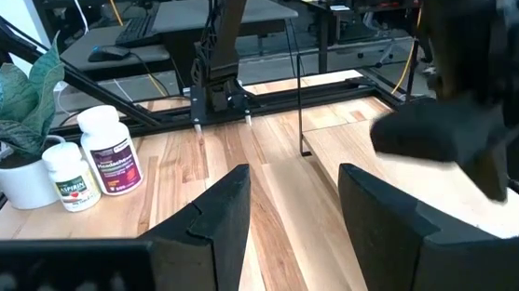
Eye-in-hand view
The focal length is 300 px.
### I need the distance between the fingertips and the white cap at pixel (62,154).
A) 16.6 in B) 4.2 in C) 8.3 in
A)

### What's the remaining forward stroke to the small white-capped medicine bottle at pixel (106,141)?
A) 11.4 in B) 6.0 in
A)

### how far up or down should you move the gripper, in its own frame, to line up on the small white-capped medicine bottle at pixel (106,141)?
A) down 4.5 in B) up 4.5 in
A)

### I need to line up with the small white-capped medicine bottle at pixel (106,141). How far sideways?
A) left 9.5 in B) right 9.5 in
A)

